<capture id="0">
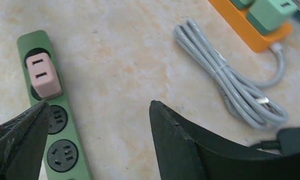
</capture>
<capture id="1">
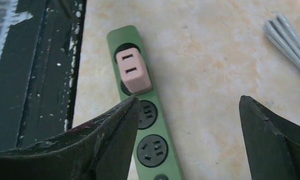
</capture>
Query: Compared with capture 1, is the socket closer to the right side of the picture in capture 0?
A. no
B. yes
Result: A
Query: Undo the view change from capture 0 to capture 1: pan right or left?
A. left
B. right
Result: B
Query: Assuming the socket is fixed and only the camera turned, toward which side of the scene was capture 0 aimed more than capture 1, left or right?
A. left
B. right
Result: B
